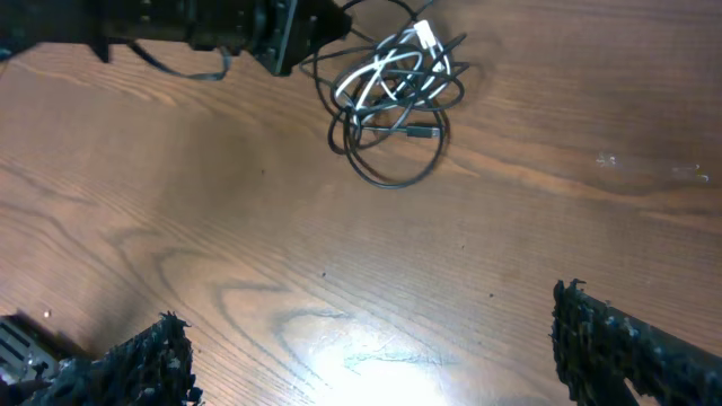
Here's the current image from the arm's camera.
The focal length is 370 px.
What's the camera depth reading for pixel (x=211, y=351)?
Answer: 44.3 cm
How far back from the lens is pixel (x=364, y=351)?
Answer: 38.1 cm
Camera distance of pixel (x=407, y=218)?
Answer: 39.4 cm
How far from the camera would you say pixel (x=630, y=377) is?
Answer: 6.9 cm
